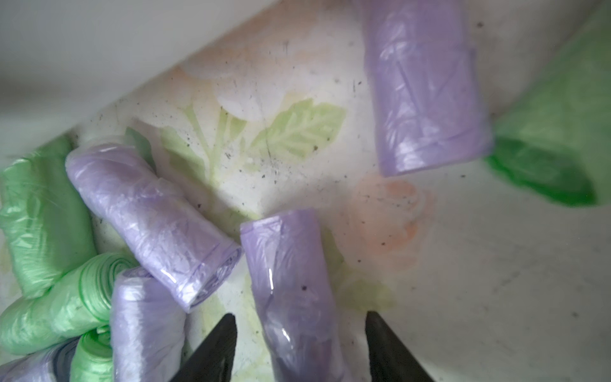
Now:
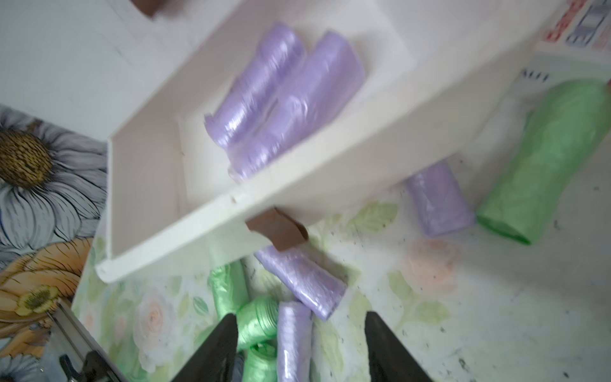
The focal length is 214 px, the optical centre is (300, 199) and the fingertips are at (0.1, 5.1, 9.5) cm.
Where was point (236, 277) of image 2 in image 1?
[63, 220]
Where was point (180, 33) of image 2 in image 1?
out of view
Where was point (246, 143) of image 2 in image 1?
out of view
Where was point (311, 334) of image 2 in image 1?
[185, 316]
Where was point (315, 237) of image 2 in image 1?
[200, 160]
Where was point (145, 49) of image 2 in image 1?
out of view
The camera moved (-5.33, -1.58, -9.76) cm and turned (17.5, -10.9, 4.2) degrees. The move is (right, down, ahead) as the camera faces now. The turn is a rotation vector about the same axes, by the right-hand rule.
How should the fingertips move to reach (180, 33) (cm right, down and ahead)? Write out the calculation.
In image 1: out of view, so can't triangulate
Depth by eye ≈ 13.4 cm
Right of the camera ≈ -7.5 cm
Down from the camera ≈ -9.7 cm
Offset = (right, down, depth) − fingertips = (-7.5, -9.7, 13.4) − (0.1, 5.1, 9.5) = (-7.6, -14.8, 3.9) cm
Would closing now pinch that exact spot? no
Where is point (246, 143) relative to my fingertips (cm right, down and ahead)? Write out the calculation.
In image 1: out of view, so can't triangulate
Depth by eye ≈ 17.2 cm
Right of the camera ≈ -4.3 cm
Down from the camera ≈ -4.2 cm
Offset = (right, down, depth) − fingertips = (-4.3, -4.2, 17.2) − (0.1, 5.1, 9.5) = (-4.4, -9.3, 7.7) cm
Would closing now pinch that exact spot? no
